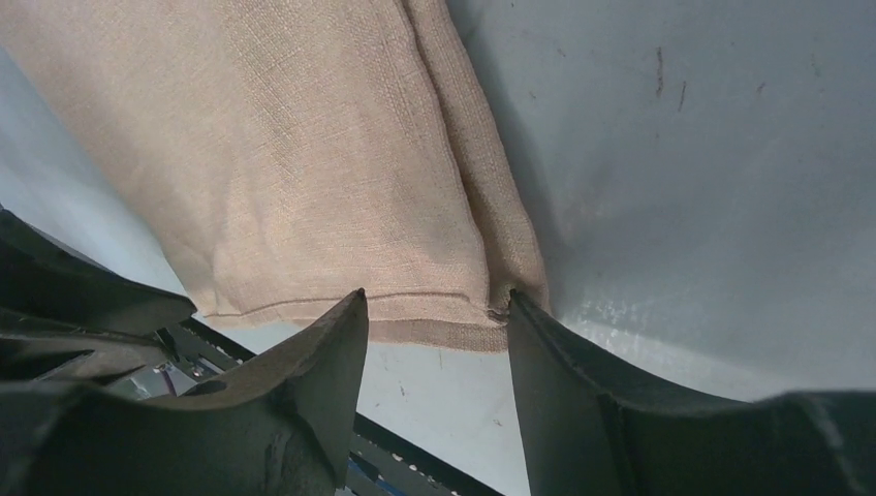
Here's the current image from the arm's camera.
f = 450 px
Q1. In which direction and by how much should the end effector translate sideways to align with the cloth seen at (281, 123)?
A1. 2.2 inches left

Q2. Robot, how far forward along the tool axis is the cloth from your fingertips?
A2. 2.2 inches

